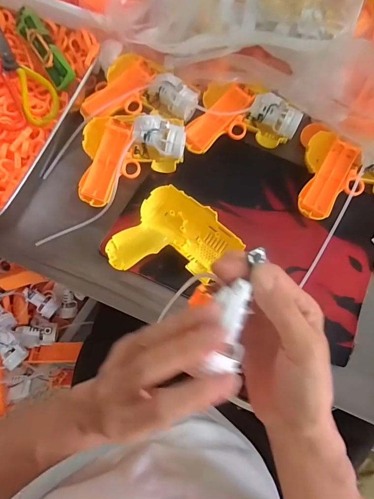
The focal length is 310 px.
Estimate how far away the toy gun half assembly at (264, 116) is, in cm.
41.7
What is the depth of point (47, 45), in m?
0.396
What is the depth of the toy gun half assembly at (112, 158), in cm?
39.9
